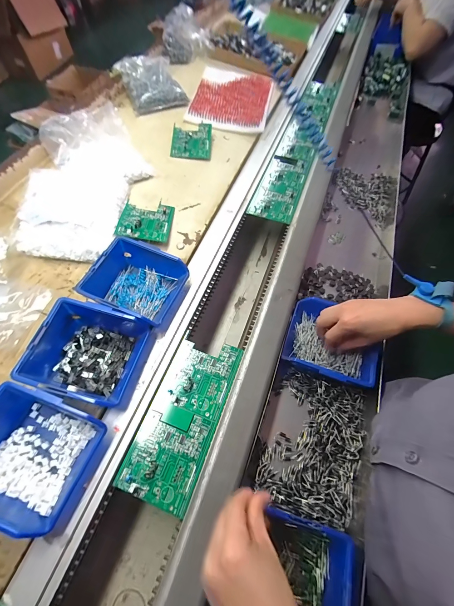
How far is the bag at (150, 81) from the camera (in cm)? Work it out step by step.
Endpoints: (112, 66), (188, 103)
True size ≈ 23.8 cm
Size in the image = √((188 − 112)² + (103 − 66)²) = 85 px
Focal length ≈ 270 px
Depth = focal length × true size ÷ size in the image = 270 × 23.8 ÷ 85 = 75.6 cm
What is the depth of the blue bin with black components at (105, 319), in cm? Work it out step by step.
Endpoints: (35, 333), (140, 375)
True size ≈ 15.6 cm
Size in the image = √((140 − 35)² + (375 − 333)²) = 113 px
Depth = focal length × true size ÷ size in the image = 270 × 15.6 ÷ 113 = 37.3 cm
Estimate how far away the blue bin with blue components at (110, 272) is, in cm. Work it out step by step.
Endpoints: (95, 261), (180, 303)
True size ≈ 15.4 cm
Size in the image = √((180 − 95)² + (303 − 261)²) = 95 px
Depth = focal length × true size ÷ size in the image = 270 × 15.4 ÷ 95 = 43.8 cm
